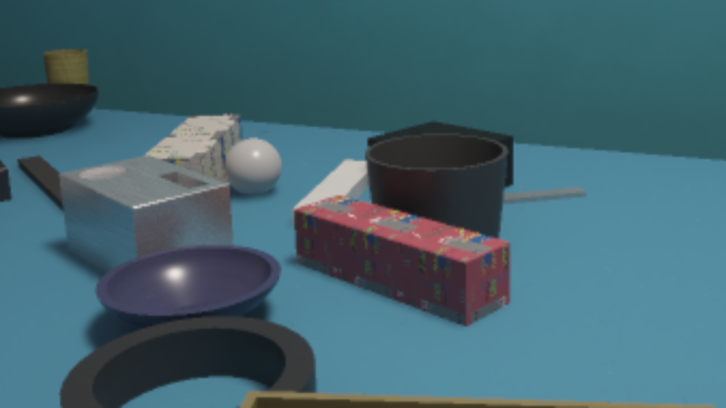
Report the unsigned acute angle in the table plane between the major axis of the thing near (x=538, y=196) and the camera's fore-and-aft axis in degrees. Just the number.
81
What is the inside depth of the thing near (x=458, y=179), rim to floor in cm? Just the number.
5.3
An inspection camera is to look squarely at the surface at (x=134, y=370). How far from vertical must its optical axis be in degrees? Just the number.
90
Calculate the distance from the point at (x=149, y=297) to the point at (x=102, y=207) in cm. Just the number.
7.5
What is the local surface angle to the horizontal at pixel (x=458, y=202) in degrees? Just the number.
85
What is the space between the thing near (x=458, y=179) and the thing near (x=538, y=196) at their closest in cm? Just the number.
2.8
